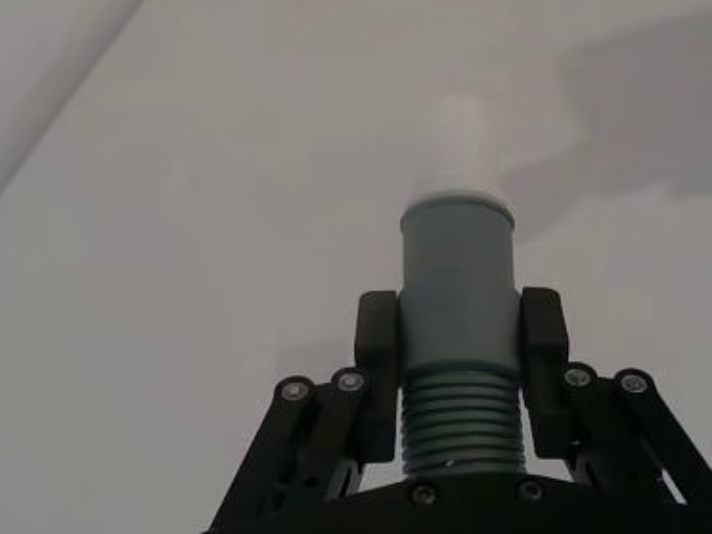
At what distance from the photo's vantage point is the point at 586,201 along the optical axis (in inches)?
10.01

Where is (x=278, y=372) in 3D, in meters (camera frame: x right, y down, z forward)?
(-0.023, 0.032, 0.236)

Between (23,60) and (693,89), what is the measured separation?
27.5 centimetres

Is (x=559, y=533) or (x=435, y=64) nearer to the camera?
(x=559, y=533)

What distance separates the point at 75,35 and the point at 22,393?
0.17 metres

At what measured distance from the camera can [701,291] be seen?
23.2 cm

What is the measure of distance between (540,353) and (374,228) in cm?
12.7

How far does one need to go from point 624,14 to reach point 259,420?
8.50 inches

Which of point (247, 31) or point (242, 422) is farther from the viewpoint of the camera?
point (247, 31)

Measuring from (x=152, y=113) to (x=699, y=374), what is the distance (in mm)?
219

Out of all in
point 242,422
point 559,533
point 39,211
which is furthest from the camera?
point 39,211

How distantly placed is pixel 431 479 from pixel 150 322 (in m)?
0.17

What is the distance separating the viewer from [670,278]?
0.24m

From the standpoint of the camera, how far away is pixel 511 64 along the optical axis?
0.29 meters

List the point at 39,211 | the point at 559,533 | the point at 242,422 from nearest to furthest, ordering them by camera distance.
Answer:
the point at 559,533 < the point at 242,422 < the point at 39,211

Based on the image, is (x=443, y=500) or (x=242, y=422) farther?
(x=242, y=422)

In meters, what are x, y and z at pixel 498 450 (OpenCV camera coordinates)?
(0.025, 0.032, 0.132)

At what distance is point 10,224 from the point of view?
0.28 meters

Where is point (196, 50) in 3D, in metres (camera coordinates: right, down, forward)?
(-0.065, -0.089, 0.315)

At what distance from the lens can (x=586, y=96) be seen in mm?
278

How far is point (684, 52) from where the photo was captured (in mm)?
284

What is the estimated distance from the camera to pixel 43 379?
246 millimetres

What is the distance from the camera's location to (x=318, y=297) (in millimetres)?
248
